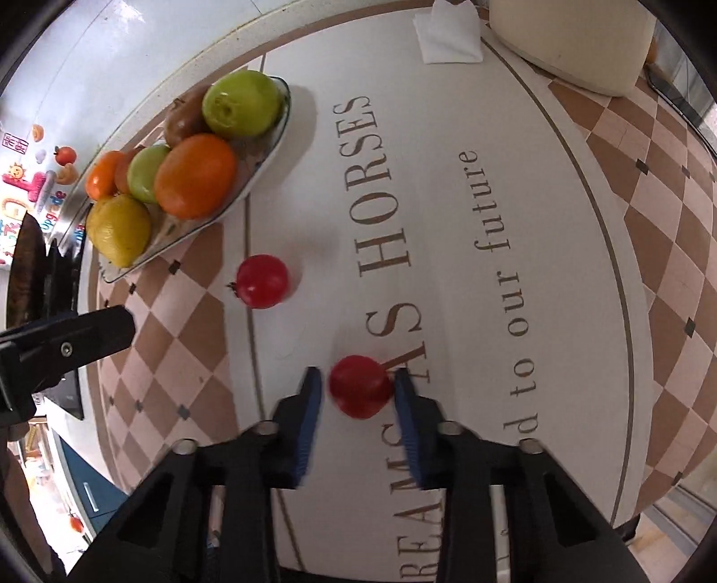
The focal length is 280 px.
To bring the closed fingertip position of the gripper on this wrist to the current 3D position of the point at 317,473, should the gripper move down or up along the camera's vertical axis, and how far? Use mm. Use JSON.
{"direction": "down", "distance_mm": 62}

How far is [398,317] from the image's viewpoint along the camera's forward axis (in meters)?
0.138

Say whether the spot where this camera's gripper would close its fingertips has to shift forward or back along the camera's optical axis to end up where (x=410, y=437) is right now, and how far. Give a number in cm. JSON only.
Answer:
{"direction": "back", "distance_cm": 4.6}

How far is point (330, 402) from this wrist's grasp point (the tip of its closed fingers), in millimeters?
26

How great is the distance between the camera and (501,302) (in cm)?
12.4

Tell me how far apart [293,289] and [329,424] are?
0.257 feet

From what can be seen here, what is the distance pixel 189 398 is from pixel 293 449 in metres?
0.150

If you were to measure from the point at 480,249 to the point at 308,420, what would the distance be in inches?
4.45

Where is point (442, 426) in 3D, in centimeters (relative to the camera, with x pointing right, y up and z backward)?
(2.7, -3.9, -7.9)

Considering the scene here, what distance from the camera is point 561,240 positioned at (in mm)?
117

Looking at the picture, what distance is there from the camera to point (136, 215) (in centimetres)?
16.8

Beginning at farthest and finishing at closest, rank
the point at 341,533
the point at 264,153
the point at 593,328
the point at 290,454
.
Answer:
the point at 264,153 → the point at 341,533 → the point at 593,328 → the point at 290,454

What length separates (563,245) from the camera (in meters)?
0.116

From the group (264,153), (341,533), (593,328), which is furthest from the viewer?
(264,153)

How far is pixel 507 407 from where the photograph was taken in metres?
0.117

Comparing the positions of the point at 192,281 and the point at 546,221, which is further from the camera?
the point at 192,281

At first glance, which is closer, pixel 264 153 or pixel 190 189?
pixel 190 189

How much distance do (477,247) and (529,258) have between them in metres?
0.030

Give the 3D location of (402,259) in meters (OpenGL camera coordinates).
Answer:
(0.024, 0.023, -0.141)

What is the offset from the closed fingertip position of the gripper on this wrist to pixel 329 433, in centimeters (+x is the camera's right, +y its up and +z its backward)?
(-1.6, -3.4, -1.1)

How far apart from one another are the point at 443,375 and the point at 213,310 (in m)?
0.152

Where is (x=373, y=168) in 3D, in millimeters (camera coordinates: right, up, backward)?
(10, 82, -153)

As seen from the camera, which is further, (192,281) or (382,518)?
(192,281)

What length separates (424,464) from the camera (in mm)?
69

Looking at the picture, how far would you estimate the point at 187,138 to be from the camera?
0.451 ft

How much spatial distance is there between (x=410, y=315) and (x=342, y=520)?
131mm

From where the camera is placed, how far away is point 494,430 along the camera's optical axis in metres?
0.117
